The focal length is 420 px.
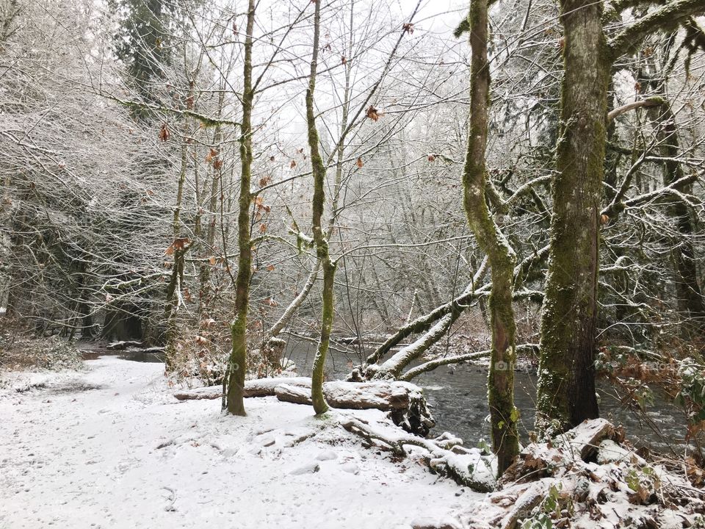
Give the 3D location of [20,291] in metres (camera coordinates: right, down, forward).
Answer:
(-9.88, 0.80, 12.61)

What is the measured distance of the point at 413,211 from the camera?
15.2 meters

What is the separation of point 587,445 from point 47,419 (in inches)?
285

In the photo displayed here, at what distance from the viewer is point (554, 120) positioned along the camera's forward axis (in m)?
11.5

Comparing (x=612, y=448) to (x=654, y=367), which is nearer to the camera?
(x=612, y=448)

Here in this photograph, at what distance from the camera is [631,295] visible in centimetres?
813

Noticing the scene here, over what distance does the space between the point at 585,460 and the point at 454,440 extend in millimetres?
1754

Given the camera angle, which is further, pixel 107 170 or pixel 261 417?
pixel 107 170

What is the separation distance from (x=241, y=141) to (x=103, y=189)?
646cm

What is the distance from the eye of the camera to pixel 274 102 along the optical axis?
10.5 m

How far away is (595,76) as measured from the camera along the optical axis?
4.04m

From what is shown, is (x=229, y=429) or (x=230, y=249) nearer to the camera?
(x=229, y=429)

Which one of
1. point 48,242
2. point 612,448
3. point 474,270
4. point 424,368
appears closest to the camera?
point 612,448

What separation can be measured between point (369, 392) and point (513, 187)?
628cm

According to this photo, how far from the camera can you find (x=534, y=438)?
359cm

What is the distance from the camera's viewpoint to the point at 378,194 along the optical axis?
9.68 m

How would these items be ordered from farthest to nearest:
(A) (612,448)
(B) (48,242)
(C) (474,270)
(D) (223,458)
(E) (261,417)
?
(B) (48,242)
(C) (474,270)
(E) (261,417)
(D) (223,458)
(A) (612,448)

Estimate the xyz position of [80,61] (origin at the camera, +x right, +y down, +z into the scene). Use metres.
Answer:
(-5.76, -4.30, 8.98)

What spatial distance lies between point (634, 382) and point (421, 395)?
10.5 feet

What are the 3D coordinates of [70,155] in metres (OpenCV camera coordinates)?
(-5.73, -2.22, 8.62)

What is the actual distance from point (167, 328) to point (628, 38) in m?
10.6

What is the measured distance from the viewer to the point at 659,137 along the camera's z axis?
8.98 meters

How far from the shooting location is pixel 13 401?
7590 mm
